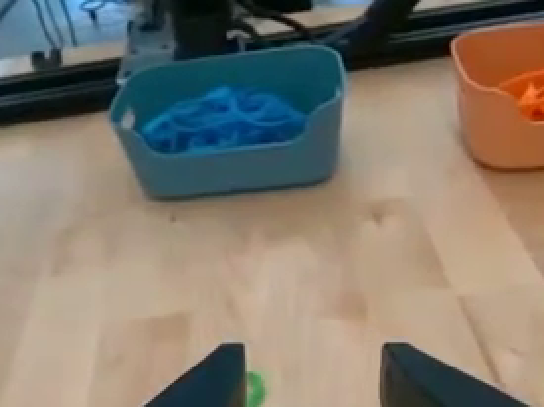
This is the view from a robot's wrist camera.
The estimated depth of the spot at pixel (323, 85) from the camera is 469 mm.
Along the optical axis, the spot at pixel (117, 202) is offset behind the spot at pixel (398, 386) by 355 mm.
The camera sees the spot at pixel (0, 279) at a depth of 391 mm.
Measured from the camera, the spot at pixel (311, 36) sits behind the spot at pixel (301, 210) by 198 mm.
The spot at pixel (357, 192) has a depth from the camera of 421 mm.
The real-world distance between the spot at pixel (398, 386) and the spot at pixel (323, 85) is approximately 389 mm.
